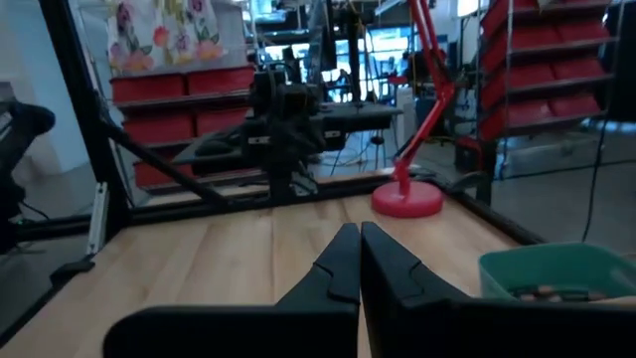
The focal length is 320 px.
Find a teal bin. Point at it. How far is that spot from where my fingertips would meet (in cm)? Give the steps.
Where the fingertips would meet: pixel (351, 235), depth: about 10.9 cm
Teal bin: pixel (570, 267), depth: about 38.2 cm
Forward = object depth - fingertip depth = 38.2 - 10.9 = 27.3 cm
Right of the fingertips: about 28.8 cm
Down from the fingertips: about 8.5 cm
Distance = sqrt(forward^2 + right^2 + down^2) = sqrt(27.3^2 + 28.8^2 + 8.5^2) = 40.6 cm
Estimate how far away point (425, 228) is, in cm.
58.4
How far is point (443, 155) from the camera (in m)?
3.640
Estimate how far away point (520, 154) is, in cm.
323.5
